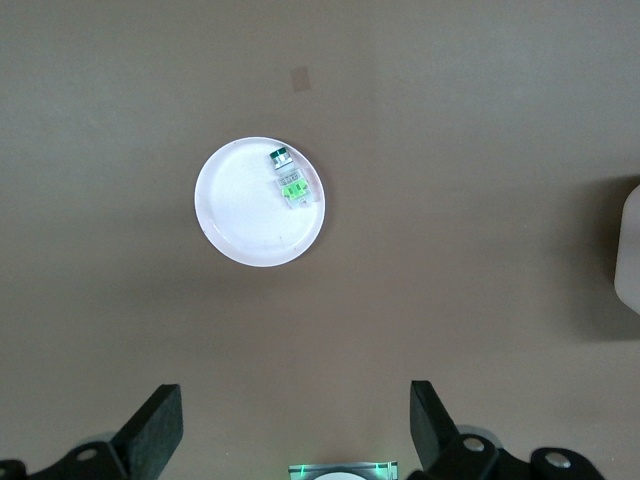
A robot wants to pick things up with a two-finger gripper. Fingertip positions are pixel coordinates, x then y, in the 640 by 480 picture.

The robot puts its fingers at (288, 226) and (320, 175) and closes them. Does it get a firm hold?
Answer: No

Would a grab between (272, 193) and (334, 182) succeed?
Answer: Yes

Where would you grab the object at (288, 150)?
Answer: [[274, 195], [304, 141]]

